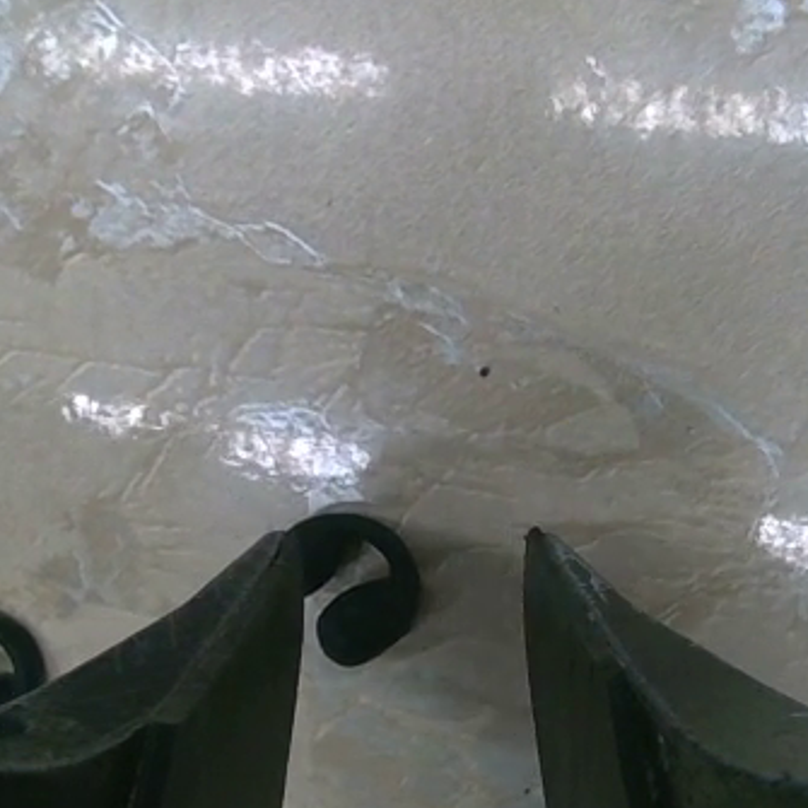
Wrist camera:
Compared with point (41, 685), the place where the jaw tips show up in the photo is higher.
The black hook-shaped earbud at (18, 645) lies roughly 9 centimetres from the fingertips.
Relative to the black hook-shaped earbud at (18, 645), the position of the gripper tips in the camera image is higher.
